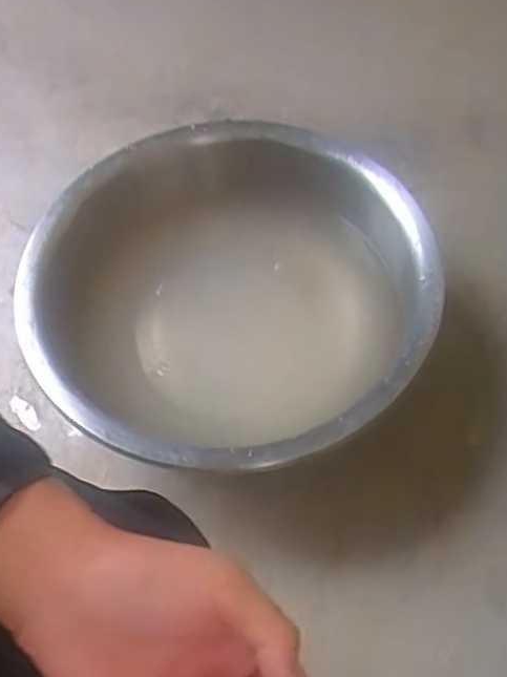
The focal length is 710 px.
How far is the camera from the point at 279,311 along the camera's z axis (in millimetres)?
687

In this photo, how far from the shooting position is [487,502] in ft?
2.00

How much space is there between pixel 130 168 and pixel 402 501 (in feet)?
1.28

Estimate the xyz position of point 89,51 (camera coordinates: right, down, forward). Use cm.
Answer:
(-20.9, -36.6, 90.5)

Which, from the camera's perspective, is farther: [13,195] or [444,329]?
[13,195]

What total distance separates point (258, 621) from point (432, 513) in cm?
36.3

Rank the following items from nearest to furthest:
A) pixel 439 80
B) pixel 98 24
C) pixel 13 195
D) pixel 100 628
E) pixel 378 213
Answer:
pixel 100 628
pixel 378 213
pixel 13 195
pixel 98 24
pixel 439 80

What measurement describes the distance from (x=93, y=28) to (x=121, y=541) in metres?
0.81

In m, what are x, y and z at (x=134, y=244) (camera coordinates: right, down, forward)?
(-0.116, -0.092, 0.692)

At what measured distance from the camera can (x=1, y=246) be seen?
763 millimetres

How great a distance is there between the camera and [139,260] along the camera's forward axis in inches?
27.32

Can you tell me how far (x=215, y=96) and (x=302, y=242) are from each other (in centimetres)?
32.4

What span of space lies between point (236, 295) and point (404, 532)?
0.885 feet

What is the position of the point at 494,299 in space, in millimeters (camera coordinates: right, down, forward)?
(233, -38, 682)

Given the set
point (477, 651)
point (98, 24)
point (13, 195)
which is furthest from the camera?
point (98, 24)

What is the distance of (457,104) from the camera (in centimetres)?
108.9

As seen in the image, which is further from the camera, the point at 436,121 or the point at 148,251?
the point at 436,121

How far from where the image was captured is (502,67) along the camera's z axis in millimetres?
988

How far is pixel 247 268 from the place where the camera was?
68.7 centimetres

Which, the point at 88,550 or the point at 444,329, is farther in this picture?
the point at 444,329

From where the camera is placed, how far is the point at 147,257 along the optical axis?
0.69 m

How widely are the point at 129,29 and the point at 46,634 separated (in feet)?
2.65

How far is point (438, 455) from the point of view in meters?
0.62
